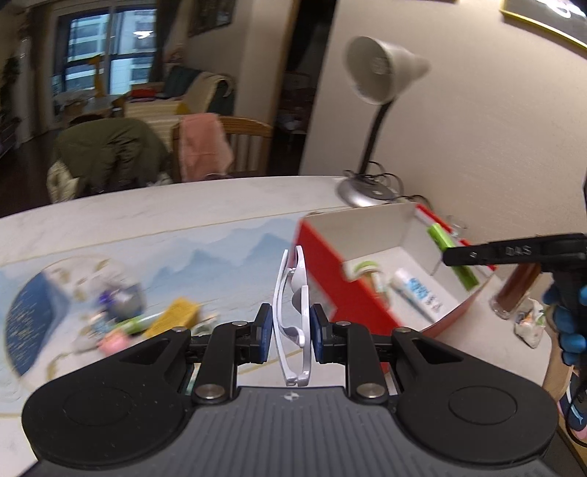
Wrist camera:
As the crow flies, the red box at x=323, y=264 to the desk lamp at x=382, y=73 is 394 millimeters.
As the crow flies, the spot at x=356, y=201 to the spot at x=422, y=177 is 298 millimeters.
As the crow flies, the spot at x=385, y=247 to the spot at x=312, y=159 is 825 millimeters.
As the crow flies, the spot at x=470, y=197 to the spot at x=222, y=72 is 2229 millimeters.
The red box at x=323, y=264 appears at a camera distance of 339 millimeters.
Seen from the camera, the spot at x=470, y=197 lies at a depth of 650 millimeters.
